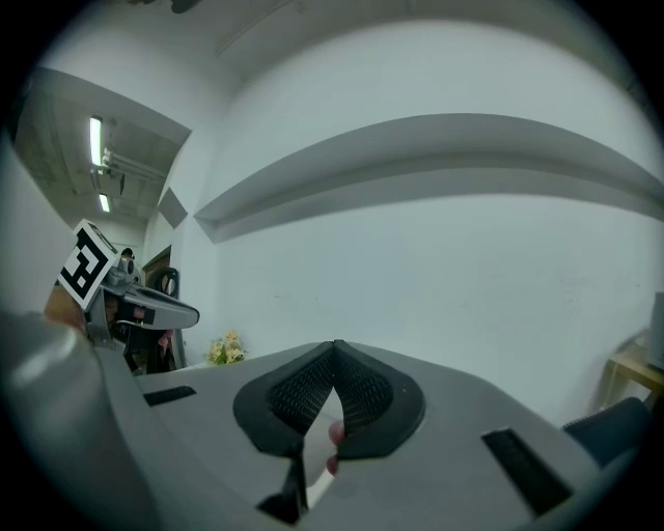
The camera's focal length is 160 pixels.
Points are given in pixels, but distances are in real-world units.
> I want to know how far the spot at (416, 302) is from the spot at (268, 324). Round it.
Approximately 21 inches.
> How long would a straight line from the spot at (444, 151) to the spot at (219, 218) be? Round it.
Estimated: 43 inches.
> Which is nearer to us in this shot, the spot at (268, 324) or the spot at (444, 151)?
It's the spot at (444, 151).
> depth from camera for the spot at (464, 193)
Round it.
Maybe 14 inches.
> How far off is the spot at (219, 218) from whoever took this picture? Round it.
31 inches or so.
> Given 8 inches, is the spot at (463, 353) nearer the camera than that? True or false?
False
> What's the distance to the spot at (416, 302) from the camera position? Round it.
Estimated at 15 inches.
> Say whether the spot at (448, 277) is located less than 7 inches from the camera that shot this. True or false?
False
